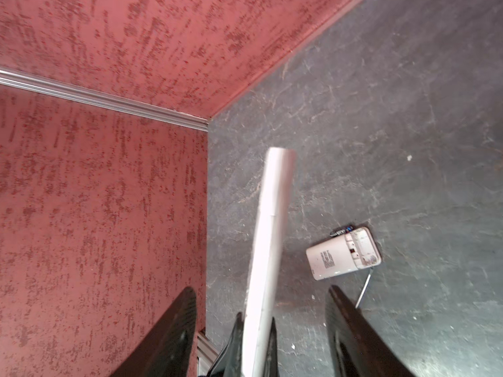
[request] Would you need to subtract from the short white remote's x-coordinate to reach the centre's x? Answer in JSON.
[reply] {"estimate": "yes"}
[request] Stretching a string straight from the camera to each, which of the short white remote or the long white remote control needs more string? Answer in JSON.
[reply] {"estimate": "the short white remote"}
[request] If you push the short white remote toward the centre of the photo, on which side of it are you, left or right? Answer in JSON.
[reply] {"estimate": "right"}
